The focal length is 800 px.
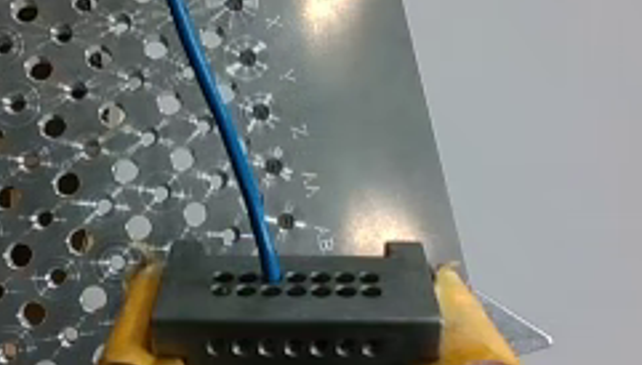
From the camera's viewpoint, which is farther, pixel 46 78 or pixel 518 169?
pixel 518 169

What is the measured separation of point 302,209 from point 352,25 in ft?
0.229

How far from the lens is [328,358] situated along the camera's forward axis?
0.109 meters

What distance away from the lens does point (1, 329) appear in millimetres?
259

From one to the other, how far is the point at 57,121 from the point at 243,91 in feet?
0.213

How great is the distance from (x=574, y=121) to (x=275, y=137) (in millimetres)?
127

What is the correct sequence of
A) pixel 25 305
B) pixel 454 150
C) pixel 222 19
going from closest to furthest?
pixel 25 305 → pixel 222 19 → pixel 454 150

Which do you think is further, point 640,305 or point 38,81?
point 640,305

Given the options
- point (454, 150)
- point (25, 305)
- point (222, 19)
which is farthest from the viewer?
point (454, 150)

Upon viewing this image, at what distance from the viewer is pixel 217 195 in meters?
0.278

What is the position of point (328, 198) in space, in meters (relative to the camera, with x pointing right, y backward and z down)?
(0.003, -0.287, 0.006)

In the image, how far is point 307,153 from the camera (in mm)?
286

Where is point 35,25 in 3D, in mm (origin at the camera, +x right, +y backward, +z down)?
(-96, -267, -53)

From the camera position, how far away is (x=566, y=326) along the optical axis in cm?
32.3

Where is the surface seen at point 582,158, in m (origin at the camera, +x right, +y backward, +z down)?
(0.105, -0.330, -0.010)

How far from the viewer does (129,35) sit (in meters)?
0.274

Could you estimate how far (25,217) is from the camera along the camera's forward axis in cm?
26.3

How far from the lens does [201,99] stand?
278mm

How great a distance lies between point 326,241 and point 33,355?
0.349 feet

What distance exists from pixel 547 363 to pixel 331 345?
234 mm

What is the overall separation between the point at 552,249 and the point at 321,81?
0.117 metres

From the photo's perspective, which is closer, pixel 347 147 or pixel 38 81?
pixel 38 81

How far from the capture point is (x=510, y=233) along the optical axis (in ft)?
1.050
